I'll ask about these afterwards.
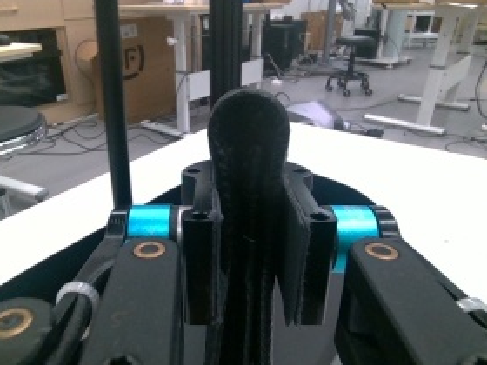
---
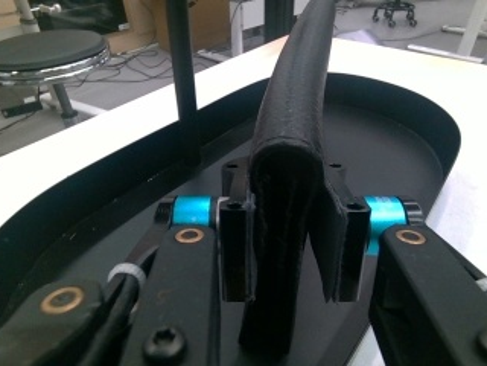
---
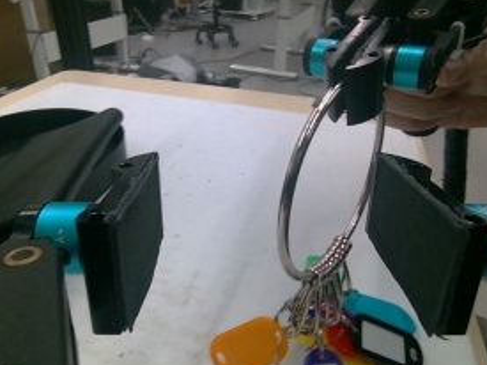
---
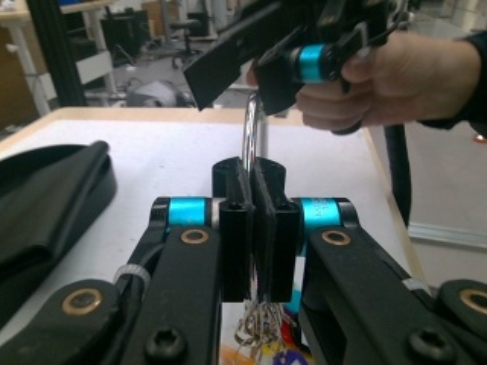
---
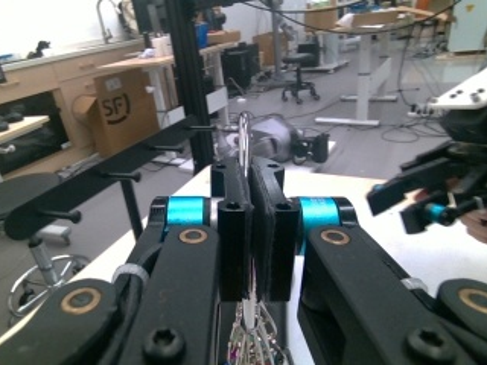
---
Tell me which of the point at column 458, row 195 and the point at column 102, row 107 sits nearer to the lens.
the point at column 458, row 195
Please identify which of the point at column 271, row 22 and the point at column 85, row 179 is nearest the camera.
the point at column 85, row 179
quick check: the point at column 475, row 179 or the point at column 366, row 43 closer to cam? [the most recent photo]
the point at column 475, row 179
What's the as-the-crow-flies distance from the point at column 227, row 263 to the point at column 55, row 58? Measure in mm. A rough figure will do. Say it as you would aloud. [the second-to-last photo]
one thousand three hundred eighty-three millimetres
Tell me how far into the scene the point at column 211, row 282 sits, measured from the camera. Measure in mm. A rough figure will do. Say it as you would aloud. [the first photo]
eighty-four millimetres
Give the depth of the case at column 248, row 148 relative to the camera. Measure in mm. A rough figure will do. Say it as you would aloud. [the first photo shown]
ninety millimetres
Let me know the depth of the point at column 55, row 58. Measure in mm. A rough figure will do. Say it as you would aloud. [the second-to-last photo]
one thousand one hundred seventy-six millimetres
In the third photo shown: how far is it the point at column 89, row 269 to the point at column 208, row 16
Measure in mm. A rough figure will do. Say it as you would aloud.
four thousand five hundred sixty-three millimetres
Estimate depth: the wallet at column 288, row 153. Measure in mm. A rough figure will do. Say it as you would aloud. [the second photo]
eighty millimetres
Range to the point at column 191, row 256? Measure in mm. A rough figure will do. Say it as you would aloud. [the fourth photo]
sixty-seven millimetres
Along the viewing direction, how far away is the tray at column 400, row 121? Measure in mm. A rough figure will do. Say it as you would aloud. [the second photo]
two hundred fifty-eight millimetres
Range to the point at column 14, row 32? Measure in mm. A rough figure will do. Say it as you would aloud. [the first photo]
two thousand sixty-eight millimetres
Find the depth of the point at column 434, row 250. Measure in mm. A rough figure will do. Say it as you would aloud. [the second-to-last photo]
one thousand one hundred thirty-nine millimetres
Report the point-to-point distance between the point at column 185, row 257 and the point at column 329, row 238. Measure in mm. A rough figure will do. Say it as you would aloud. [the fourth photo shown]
thirty-three millimetres
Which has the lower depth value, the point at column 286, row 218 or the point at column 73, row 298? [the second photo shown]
the point at column 73, row 298
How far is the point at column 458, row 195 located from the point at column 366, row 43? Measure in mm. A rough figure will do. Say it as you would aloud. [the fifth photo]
two thousand four hundred eighty millimetres
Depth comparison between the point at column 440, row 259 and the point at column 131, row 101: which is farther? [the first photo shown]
the point at column 131, row 101
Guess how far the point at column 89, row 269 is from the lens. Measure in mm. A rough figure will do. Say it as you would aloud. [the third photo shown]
seventy-one millimetres
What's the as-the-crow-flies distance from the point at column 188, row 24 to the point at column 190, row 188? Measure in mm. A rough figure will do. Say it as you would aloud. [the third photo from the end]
three thousand nine hundred seventy-four millimetres
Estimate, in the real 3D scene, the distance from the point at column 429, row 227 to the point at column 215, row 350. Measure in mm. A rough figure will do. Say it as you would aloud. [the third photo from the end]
one hundred fifty-three millimetres
